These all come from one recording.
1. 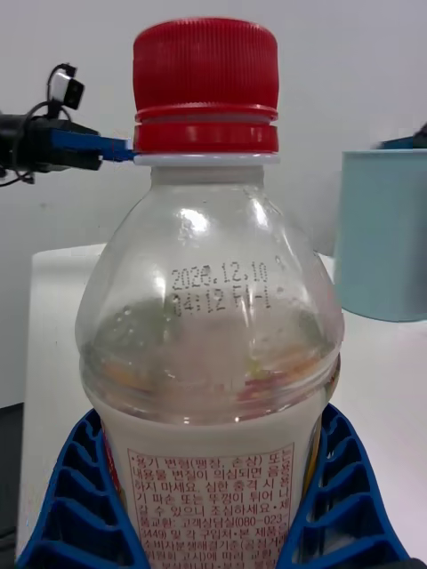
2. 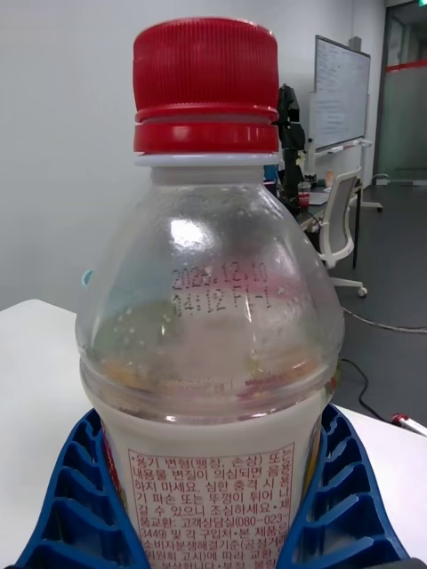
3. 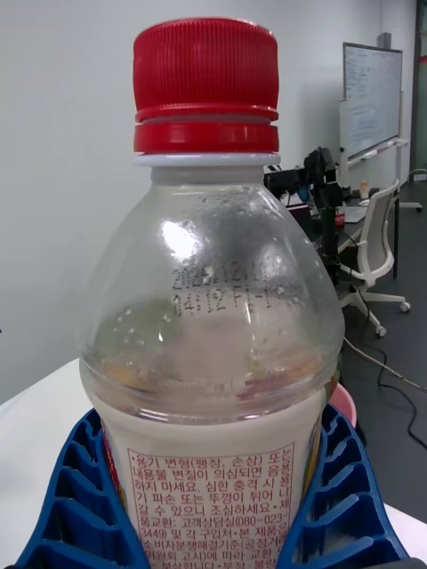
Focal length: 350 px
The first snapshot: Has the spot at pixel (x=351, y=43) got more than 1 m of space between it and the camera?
yes
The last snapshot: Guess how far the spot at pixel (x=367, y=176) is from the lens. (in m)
3.78 m
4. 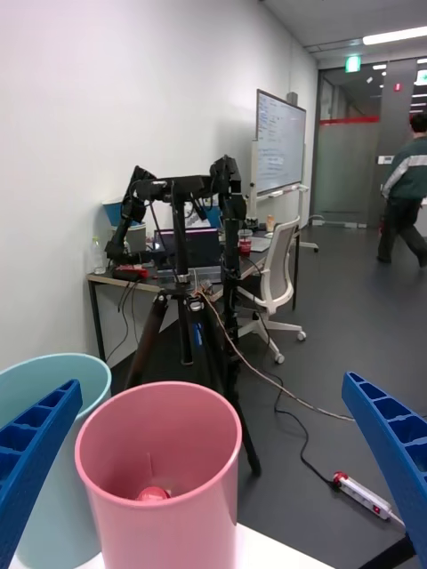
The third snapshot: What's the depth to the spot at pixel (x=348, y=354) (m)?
2.14 m
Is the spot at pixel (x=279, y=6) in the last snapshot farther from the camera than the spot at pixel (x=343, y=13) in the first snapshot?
yes
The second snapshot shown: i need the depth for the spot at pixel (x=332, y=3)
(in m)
3.61 m
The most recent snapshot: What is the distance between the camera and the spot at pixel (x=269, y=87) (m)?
3.94 m
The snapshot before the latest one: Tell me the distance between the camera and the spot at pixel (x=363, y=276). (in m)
2.15 m
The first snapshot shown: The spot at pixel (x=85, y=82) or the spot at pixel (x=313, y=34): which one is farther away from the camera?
the spot at pixel (x=313, y=34)
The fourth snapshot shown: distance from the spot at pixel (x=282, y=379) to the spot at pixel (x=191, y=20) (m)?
2.57 m
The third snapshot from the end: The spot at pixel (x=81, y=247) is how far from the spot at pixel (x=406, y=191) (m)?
5.47 m
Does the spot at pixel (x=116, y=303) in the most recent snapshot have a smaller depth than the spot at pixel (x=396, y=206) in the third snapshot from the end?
yes
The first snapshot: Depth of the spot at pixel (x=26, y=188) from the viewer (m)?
1.21 m
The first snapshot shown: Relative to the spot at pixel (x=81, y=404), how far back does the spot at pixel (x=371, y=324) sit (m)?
0.14 m
